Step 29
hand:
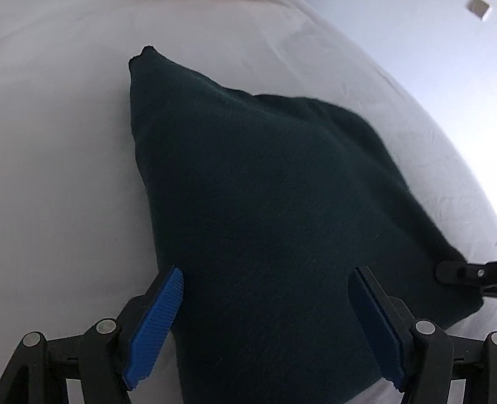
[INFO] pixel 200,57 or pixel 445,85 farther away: pixel 445,85
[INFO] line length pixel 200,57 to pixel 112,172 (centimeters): 23.2
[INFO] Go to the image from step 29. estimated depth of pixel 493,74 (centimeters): 95.9
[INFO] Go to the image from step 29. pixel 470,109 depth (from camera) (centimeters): 114.0
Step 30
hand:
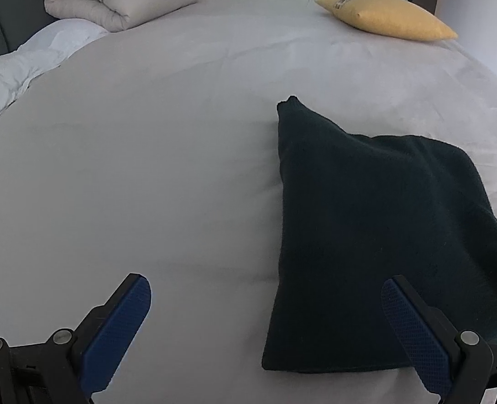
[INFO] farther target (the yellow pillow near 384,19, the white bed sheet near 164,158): yellow pillow
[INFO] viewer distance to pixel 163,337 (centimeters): 19.6
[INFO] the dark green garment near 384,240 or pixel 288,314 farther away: dark green garment near 384,240
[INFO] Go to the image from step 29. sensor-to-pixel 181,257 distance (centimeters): 15.3
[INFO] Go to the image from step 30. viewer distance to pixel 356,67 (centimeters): 53.8
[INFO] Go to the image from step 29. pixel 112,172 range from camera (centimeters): 19.9
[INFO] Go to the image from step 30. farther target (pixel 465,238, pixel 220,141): pixel 220,141
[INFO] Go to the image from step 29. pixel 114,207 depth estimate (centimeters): 18.3
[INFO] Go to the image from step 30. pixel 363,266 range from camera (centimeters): 16.8
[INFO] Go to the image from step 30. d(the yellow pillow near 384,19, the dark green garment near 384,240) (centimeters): 85.6
